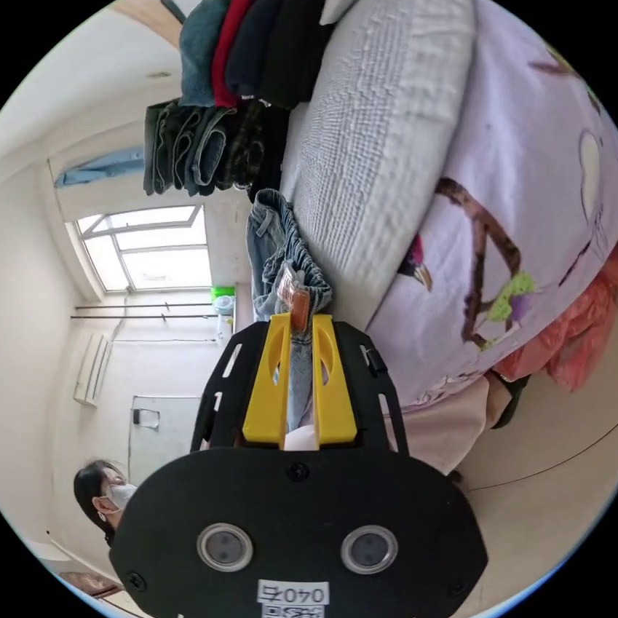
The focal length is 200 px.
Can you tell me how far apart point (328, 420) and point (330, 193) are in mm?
193

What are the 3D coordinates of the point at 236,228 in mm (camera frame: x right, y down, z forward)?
(-881, -993, 2331)

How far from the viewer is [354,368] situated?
0.269ft

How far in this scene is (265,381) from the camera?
75 mm

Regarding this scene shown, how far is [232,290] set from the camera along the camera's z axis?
2908mm

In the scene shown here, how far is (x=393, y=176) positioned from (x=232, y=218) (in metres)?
2.530

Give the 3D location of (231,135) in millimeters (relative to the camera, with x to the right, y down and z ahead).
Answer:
(-185, -432, 379)

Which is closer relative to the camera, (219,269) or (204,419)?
(204,419)

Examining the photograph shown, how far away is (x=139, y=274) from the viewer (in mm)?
2492

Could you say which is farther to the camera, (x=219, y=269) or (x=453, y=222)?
(x=219, y=269)

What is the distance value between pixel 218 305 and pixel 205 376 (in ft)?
3.266

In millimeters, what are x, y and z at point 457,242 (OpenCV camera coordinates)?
(69, -31, 78)

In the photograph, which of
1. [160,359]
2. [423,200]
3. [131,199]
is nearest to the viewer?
[423,200]

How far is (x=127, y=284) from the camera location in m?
2.520

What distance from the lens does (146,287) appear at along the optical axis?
8.889 ft

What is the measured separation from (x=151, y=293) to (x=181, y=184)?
10.628 feet

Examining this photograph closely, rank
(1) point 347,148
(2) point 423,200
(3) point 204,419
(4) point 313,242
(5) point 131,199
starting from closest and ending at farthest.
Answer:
1. (3) point 204,419
2. (2) point 423,200
3. (1) point 347,148
4. (4) point 313,242
5. (5) point 131,199

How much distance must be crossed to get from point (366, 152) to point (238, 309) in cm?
266.5

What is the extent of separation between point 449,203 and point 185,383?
2741mm

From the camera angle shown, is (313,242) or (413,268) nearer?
(413,268)

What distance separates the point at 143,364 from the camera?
2103mm

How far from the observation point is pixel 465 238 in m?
0.074

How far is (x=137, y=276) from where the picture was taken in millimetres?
2516
